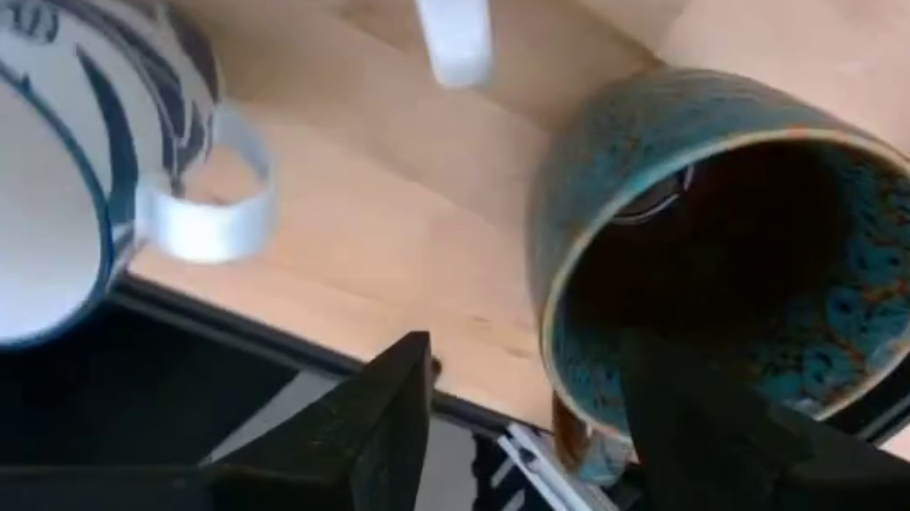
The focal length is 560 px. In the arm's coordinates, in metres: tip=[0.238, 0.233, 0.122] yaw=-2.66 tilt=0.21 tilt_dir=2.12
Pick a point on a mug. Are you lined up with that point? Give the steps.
Mug: at (85, 116)
Where the gripper would land: (525, 297)
Gap right in the image: about -0.098 m
Gap up in the image: about 0.035 m
Image right, in the arm's axes = (cos(yaw), sin(yaw)) = (cos(-2.66), sin(-2.66)) = (-0.886, -0.463)
Image up, in the arm's axes = (-sin(yaw), cos(yaw)) = (0.463, -0.886)
Move = gap right * image right + gap up * image up = -0.098 * (-0.886, -0.463) + 0.035 * (0.463, -0.886) = (0.103, 0.014) m
Goal = tip + move = (0.238, 0.233) + (0.103, 0.014) = (0.341, 0.247) m
Length of the move = sqrt(0.103^2 + 0.014^2) = 0.104 m
Lined up (within 0.02 m)? 0.104 >= 0.02, so no
